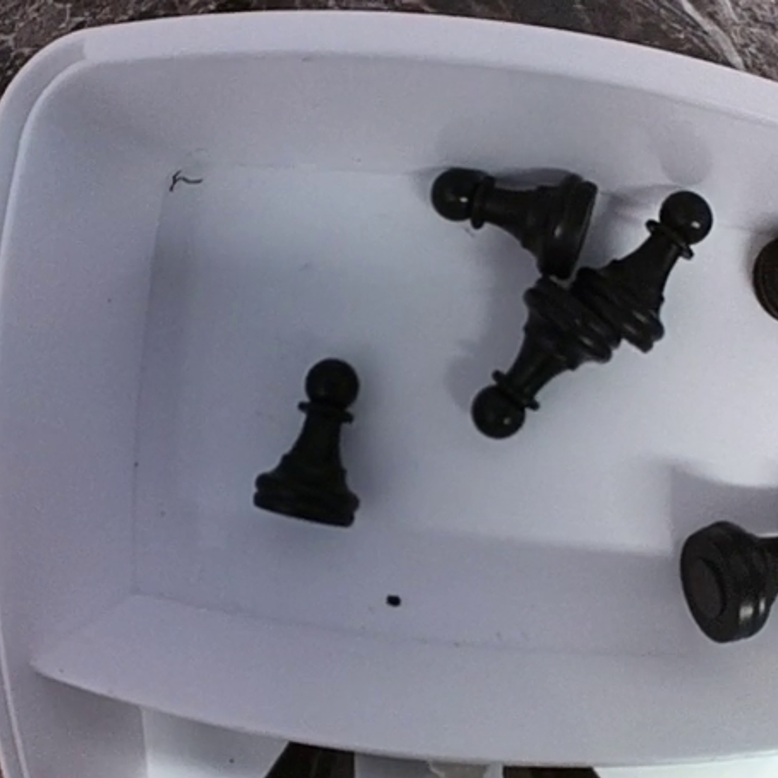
How far from the tips of my gripper is the white tray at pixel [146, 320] in cm?
8.5cm
